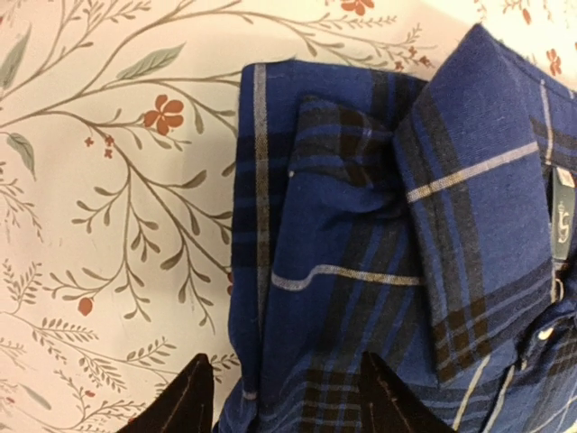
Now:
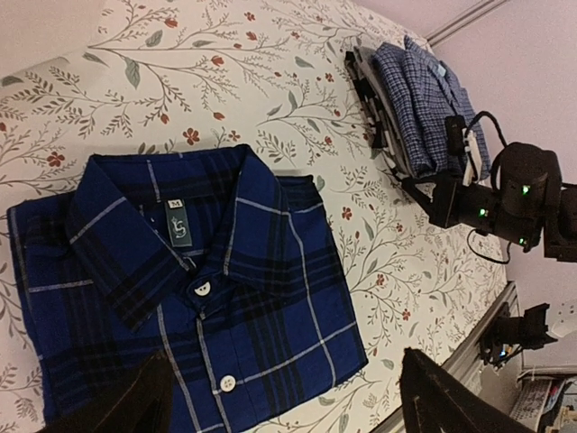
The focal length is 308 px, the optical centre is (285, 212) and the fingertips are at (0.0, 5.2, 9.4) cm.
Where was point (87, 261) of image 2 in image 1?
[431, 249]
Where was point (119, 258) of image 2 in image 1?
[489, 261]
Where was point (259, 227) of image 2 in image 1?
out of view
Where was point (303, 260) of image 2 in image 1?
out of view
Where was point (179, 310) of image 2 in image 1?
[505, 354]
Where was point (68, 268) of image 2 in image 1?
[376, 244]
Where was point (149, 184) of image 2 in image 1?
[543, 126]
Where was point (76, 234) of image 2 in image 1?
[427, 182]
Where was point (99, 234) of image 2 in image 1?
[476, 200]
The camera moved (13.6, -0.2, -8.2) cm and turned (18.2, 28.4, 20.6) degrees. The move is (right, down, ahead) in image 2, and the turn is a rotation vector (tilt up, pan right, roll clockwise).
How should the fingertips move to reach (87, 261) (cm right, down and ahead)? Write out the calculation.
Match in image 1: (431, 249)
Lens distortion: too large to triangulate
Estimated depth ≈ 17.0 cm
Right of the camera ≈ -12.9 cm
Down from the camera ≈ 3.2 cm
From the fingertips = (right, down, depth) - fingertips = (-12.9, 3.2, 17.0) - (0.0, 5.2, 9.4) = (-12.9, -2.0, 7.6) cm
Would closing now pinch that exact spot? no
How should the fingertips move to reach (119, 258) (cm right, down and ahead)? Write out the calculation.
Match in image 1: (489, 261)
Lens distortion: too large to triangulate
Estimated depth ≈ 18.1 cm
Right of the camera ≈ -10.9 cm
Down from the camera ≈ 3.0 cm
From the fingertips = (right, down, depth) - fingertips = (-10.9, 3.0, 18.1) - (0.0, 5.2, 9.4) = (-10.9, -2.2, 8.7) cm
Would closing now pinch that exact spot? no
